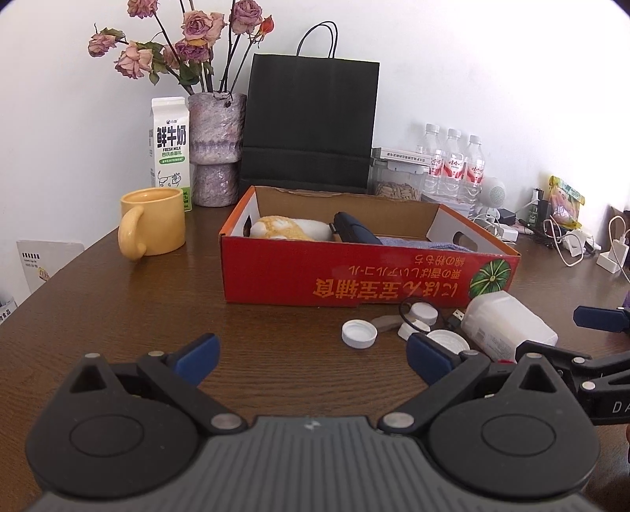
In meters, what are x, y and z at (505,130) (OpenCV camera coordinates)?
(0.524, -0.361, 0.616)

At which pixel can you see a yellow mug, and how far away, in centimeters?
(154, 227), 33.9 centimeters

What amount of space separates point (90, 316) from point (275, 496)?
285 millimetres

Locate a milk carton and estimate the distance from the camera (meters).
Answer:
[170, 148], 0.472 meters

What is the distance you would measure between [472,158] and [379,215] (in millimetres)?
363

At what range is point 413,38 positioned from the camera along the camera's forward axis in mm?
524

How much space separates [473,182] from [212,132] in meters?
0.60

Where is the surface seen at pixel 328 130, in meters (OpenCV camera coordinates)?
(0.030, -0.253, 0.525)

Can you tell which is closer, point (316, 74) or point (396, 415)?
point (396, 415)

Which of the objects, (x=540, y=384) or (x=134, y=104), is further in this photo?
(x=134, y=104)

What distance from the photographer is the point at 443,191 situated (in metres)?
0.64

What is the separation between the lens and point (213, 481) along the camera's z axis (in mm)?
39

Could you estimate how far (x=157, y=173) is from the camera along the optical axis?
0.48 meters

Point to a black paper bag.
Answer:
(311, 122)

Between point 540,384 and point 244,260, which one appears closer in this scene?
point 540,384

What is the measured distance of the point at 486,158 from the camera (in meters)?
0.65

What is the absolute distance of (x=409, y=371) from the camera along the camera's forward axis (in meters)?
0.21

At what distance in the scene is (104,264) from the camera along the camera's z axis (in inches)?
12.61

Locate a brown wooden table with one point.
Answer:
(118,299)

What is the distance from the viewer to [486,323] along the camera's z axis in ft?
0.74

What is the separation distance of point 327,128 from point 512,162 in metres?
0.55
